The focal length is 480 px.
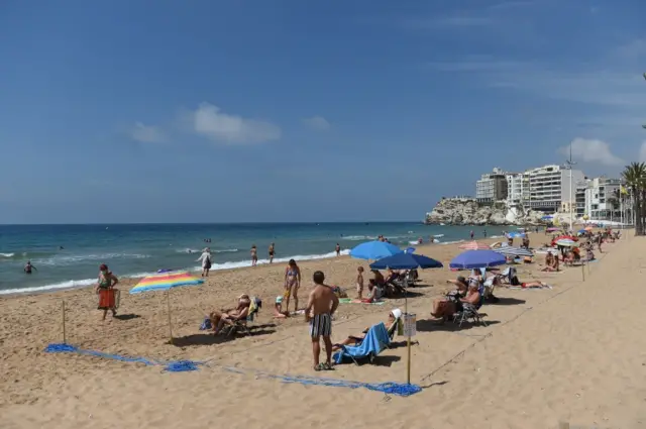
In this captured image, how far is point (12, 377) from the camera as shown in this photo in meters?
8.05

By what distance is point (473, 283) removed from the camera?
12398 millimetres

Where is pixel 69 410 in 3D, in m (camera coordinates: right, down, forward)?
(-3.38, 2.60, 6.40)

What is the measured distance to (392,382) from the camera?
22.8 feet

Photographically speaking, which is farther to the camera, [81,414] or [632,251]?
[632,251]

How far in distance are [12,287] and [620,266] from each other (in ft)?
95.9

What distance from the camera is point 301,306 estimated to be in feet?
45.7

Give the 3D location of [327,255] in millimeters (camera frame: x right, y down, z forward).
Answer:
(407, 3706, 43094)

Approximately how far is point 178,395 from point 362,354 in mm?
2912

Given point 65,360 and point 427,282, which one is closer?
point 65,360

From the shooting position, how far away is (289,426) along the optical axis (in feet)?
18.2

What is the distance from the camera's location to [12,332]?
1161 centimetres

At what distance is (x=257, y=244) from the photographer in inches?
2574

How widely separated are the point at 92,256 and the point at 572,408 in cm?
4640

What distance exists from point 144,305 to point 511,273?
12.1 meters

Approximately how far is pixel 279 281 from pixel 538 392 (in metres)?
16.1

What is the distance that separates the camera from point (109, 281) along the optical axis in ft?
41.6

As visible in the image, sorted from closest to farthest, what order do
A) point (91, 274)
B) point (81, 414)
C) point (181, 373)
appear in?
point (81, 414)
point (181, 373)
point (91, 274)

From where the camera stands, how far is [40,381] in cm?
773

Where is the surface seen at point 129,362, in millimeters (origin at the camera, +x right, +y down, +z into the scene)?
(-3424, 2628, 8523)

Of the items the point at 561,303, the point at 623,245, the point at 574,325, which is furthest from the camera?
the point at 623,245

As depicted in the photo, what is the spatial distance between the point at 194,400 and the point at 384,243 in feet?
23.7
